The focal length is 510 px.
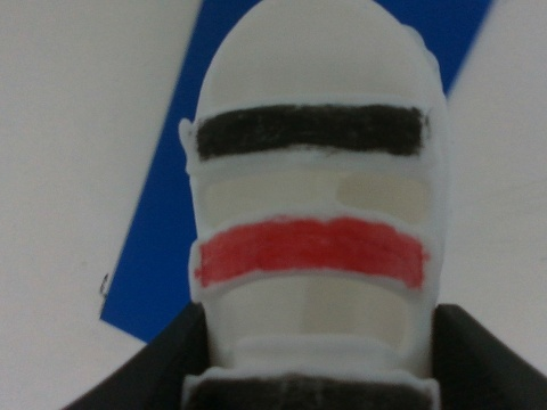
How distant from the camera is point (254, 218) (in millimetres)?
107

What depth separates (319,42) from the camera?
11.8 centimetres

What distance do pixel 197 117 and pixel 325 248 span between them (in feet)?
0.152

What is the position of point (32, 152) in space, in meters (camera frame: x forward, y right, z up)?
(0.231, -0.106, 0.023)

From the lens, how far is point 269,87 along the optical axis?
11.4cm

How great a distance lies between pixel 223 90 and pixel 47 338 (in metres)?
0.195

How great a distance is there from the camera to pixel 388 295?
0.104 metres

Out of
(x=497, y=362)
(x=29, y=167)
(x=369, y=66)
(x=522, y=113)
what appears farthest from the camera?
(x=29, y=167)

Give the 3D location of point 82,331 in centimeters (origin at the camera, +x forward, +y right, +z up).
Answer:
(25.3, -9.2, -6.1)

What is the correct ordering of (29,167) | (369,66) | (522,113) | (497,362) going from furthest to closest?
(29,167) → (522,113) → (369,66) → (497,362)

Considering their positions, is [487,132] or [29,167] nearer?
[487,132]

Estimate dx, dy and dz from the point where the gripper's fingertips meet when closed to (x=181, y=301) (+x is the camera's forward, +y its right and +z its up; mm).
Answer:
(120, -53, -13)

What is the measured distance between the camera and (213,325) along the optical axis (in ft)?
0.358

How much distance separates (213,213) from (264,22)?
48 millimetres

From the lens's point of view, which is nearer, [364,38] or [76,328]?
[364,38]

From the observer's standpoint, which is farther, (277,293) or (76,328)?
(76,328)

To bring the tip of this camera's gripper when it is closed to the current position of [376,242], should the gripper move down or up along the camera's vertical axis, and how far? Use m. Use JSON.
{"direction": "up", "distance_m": 0.024}

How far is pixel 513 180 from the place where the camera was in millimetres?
195

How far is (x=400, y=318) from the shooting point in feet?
0.346

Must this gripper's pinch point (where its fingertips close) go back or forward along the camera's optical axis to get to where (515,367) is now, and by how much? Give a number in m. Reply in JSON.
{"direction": "back", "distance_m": 0.032}

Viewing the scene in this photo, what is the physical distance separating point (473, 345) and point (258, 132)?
59 mm

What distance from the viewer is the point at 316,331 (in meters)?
0.101

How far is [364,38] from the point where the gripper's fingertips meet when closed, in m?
0.072

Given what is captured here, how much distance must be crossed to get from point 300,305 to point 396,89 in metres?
0.054

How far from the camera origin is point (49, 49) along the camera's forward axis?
0.216 metres

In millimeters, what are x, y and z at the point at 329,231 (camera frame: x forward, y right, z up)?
(101, 11, -5)
